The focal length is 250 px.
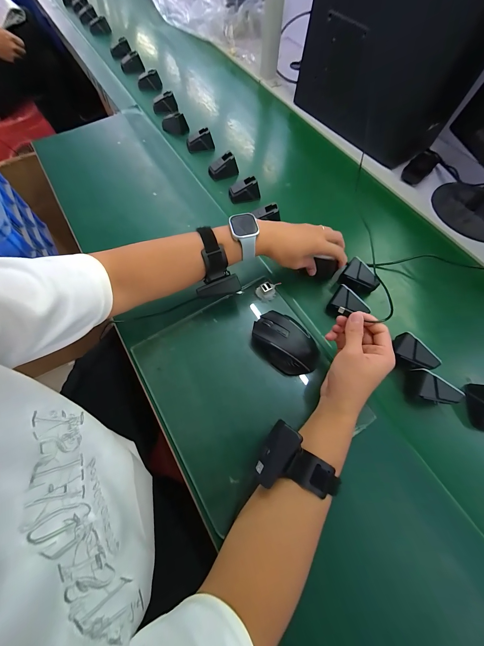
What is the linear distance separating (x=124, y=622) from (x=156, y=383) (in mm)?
250

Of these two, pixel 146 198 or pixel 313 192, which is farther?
pixel 313 192

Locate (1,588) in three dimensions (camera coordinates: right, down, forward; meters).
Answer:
(-0.181, 0.200, 0.189)

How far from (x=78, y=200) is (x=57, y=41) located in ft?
3.91

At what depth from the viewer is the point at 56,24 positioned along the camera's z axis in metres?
0.97

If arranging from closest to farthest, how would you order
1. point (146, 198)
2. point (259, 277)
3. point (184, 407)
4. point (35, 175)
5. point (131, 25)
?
point (184, 407)
point (259, 277)
point (146, 198)
point (35, 175)
point (131, 25)

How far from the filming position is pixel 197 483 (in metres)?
0.35

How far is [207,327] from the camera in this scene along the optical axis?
0.44 metres

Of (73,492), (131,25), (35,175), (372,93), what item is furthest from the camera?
(131,25)

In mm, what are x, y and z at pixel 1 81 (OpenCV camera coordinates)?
(-1127, -1128, 1175)

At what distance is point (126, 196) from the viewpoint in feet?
1.86

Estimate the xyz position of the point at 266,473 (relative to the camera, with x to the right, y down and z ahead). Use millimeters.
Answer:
(28, 174, 290)

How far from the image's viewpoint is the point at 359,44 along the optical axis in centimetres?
56.0

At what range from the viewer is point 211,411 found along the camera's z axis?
39.3 centimetres

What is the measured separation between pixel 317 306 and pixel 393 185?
39.2cm

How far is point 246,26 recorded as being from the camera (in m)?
0.90

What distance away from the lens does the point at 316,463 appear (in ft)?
0.94

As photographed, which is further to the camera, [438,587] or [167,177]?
[167,177]

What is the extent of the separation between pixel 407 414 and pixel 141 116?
91.7 cm

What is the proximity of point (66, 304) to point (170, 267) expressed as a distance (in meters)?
0.14

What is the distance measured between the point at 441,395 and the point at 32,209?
131.1cm

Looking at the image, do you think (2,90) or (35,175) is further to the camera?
(2,90)

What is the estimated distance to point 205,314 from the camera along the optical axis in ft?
1.46
